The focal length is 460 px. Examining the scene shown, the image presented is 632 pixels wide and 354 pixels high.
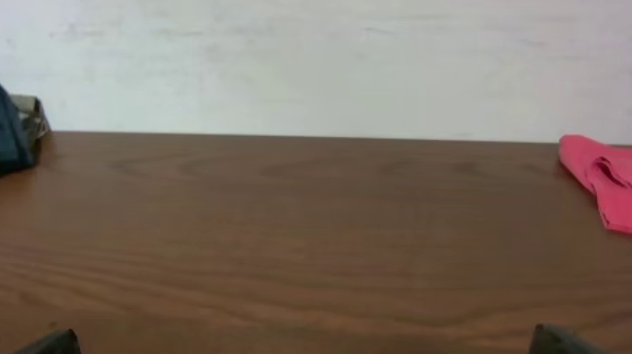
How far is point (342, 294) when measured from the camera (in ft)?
1.14

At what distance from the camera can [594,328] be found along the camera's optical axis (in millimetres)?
315

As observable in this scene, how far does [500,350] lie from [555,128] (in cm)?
34.6

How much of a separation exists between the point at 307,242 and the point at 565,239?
22.8 centimetres

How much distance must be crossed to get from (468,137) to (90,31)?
0.50 metres

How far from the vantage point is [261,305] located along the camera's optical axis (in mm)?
338

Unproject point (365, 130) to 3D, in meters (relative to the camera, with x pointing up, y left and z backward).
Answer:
(0.058, -0.062, -0.586)

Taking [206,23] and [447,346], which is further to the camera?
[206,23]

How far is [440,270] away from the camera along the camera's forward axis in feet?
1.22

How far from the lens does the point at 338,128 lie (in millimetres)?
589

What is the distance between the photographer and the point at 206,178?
51.7 centimetres

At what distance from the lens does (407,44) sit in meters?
0.53

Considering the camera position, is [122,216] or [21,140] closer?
[122,216]

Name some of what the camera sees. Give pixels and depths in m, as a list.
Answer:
- white wall [304,34]: 0.537 m

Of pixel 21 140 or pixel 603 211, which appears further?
pixel 21 140

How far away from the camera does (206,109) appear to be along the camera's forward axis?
0.60m

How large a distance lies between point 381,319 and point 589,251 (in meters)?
0.20

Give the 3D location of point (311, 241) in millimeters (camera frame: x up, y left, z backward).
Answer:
(-59, 4, -410)
